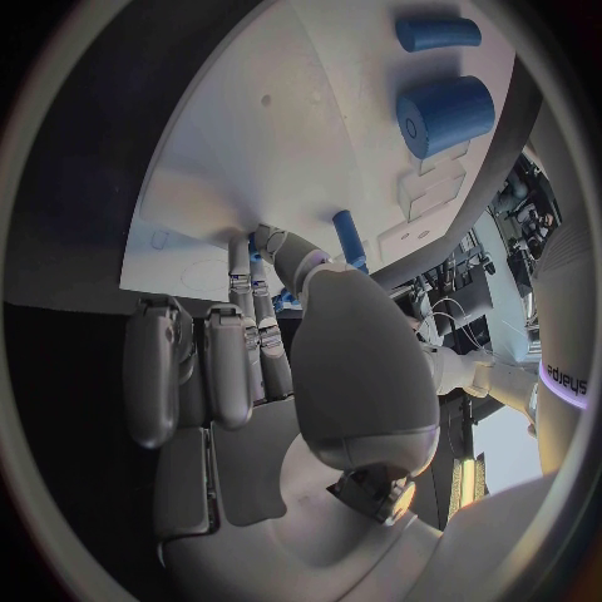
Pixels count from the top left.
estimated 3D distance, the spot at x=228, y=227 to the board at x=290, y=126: 73 mm
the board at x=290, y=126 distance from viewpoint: 71 mm
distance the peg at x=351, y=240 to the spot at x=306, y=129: 70 mm
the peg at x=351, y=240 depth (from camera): 120 mm
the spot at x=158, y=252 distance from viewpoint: 116 mm
